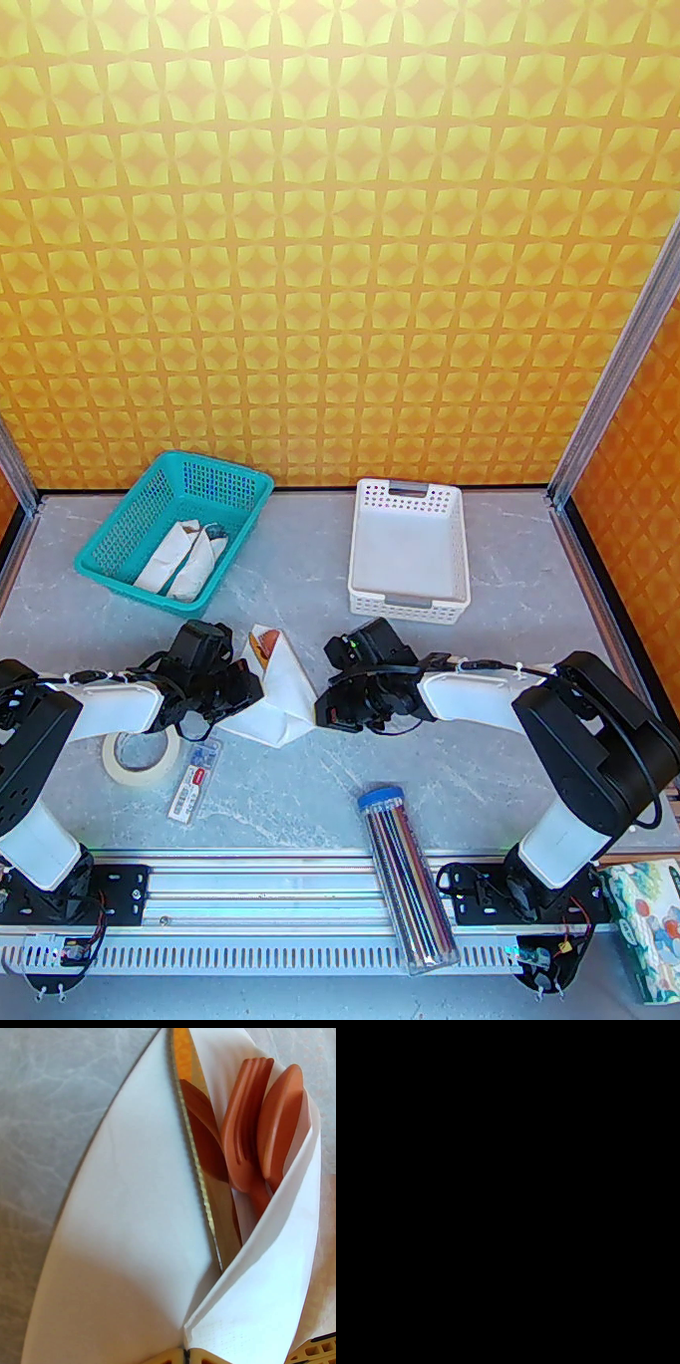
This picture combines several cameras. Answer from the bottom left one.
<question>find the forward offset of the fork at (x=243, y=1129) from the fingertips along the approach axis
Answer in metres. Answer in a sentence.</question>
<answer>The approach depth from the fingertips to the fork at (x=243, y=1129) is about 0.021 metres.</answer>
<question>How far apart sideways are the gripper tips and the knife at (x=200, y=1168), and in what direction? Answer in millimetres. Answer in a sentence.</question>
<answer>In the left-right direction, the knife at (x=200, y=1168) is displaced from the claw by 12 millimetres right.</answer>
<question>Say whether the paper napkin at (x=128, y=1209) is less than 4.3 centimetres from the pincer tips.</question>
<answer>No</answer>
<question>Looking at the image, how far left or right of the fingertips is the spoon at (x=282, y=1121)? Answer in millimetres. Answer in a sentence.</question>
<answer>Taken left-right from the claw, the spoon at (x=282, y=1121) is located 38 millimetres right.</answer>
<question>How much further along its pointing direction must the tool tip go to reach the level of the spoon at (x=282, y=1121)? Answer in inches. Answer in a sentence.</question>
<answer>The forward distance from the fingertips along the gripper's pointing direction to the spoon at (x=282, y=1121) is 0.7 inches.</answer>
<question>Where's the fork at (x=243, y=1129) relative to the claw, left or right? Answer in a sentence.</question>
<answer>To grasp the fork at (x=243, y=1129), the jaws have to slide right.</answer>
